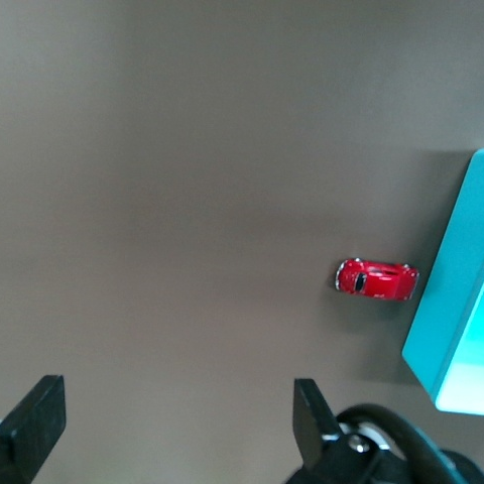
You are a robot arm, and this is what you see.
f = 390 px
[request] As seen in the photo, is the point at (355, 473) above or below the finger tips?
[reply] Below
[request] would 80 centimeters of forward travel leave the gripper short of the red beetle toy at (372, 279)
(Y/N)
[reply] N
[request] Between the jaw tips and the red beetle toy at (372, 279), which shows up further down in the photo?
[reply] The jaw tips
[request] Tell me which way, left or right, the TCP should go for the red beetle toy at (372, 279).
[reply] Right
